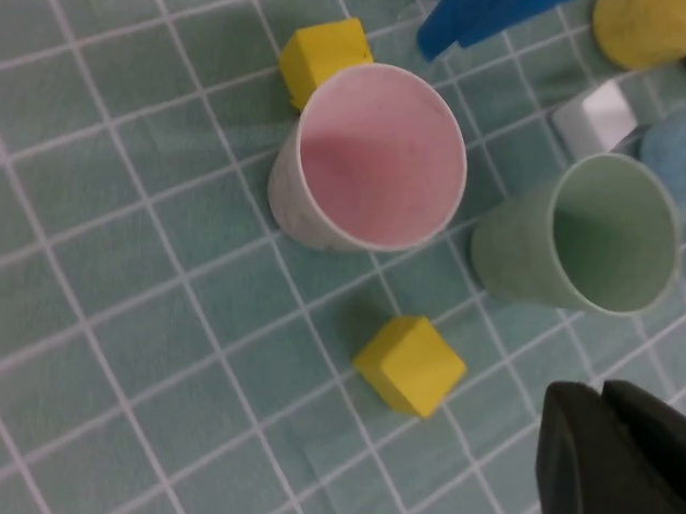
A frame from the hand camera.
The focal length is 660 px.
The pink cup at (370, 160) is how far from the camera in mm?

About 357 mm

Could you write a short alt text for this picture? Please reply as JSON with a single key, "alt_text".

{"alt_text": "Overhead view of a pink cup, a pale green cup and several small colored blocks on a green grid-patterned surface, with a dark gripper at the lower right."}

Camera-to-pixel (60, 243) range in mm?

About 324 mm

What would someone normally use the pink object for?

Holding drinks

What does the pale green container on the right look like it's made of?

Probably plastic

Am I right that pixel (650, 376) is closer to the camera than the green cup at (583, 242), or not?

No

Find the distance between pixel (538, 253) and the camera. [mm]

About 316 mm

